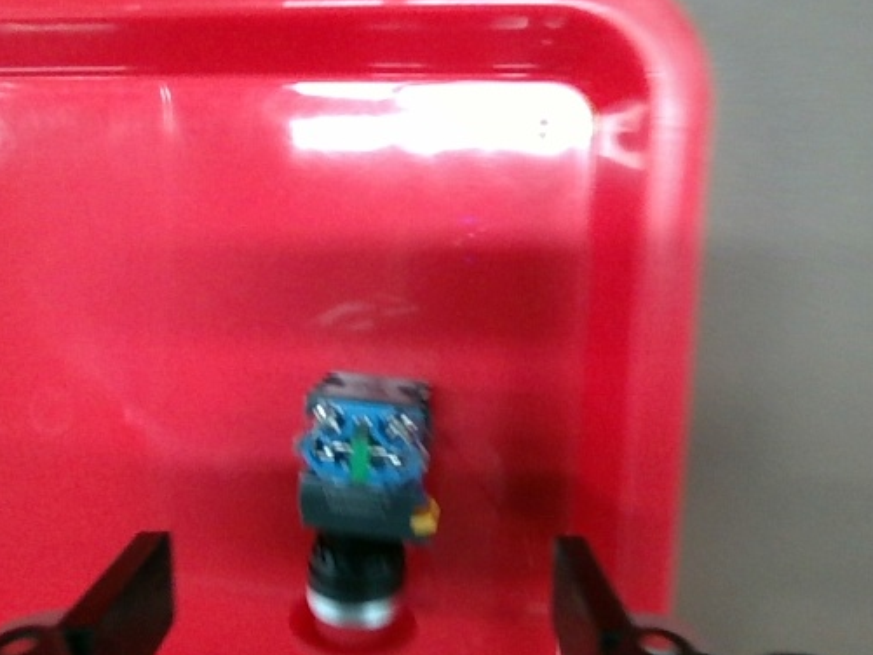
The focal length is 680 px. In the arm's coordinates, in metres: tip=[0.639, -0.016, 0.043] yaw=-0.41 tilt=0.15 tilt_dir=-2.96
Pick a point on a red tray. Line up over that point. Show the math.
Red tray: at (150, 194)
Spot straight below the gripper: (377, 511)
Error right in the picture ≈ -0.072 m
Error up in the picture ≈ 0.086 m
Picture right, in the arm's axes = (cos(yaw), sin(yaw)) = (cos(-0.41), sin(-0.41)) = (0.917, -0.399)
Picture up, in the arm's axes = (-sin(yaw), cos(yaw)) = (0.399, 0.917)
Move = error right × picture right + error up × picture up = -0.072 × (0.917, -0.399) + 0.086 × (0.399, 0.917) = (-0.032, 0.108) m
New position = tip + move = (0.639, -0.016) + (-0.032, 0.108) = (0.607, 0.092) m
Distance to move = √((-0.032)² + 0.108²) = 0.113 m
Already lined up (within 0.02 m)? 0.113 ≥ 0.02, so no
